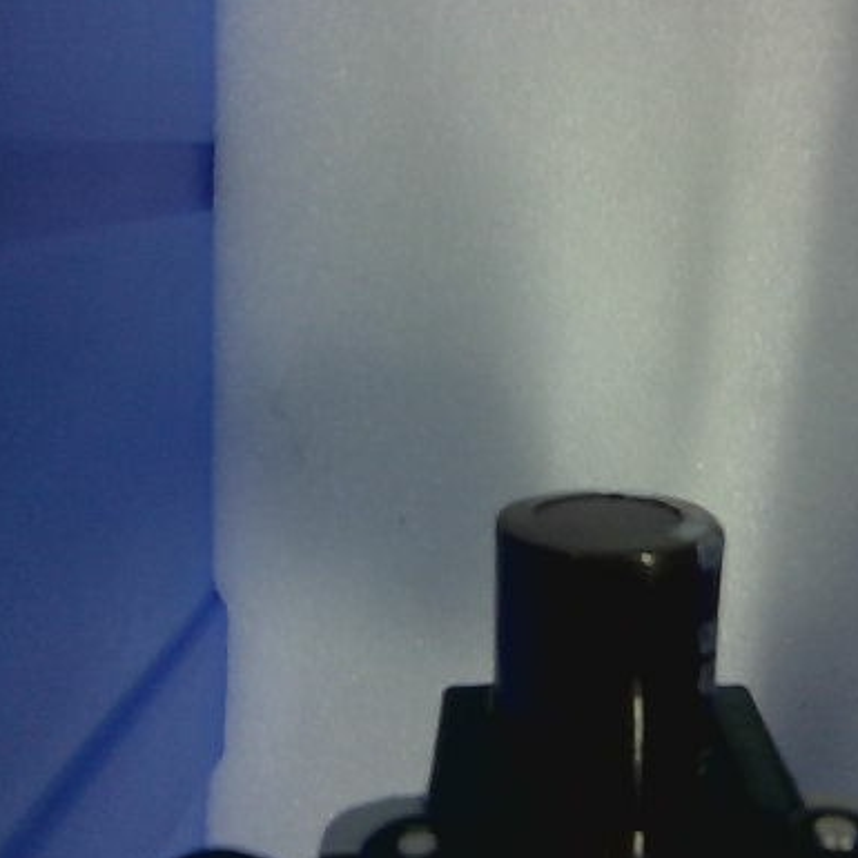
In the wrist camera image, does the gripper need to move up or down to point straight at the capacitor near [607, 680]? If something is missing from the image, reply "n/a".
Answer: Up
